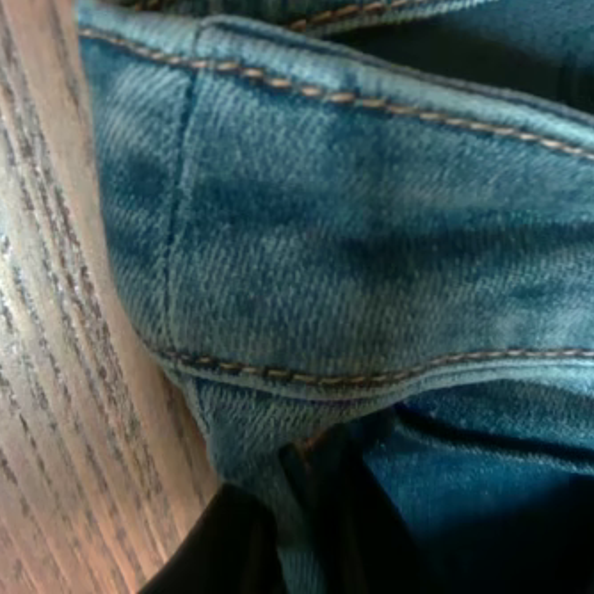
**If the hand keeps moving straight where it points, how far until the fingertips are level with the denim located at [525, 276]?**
0.9 centimeters.

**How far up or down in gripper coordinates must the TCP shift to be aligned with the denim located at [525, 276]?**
Up by 3.3 centimeters.

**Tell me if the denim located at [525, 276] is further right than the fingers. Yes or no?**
Yes.

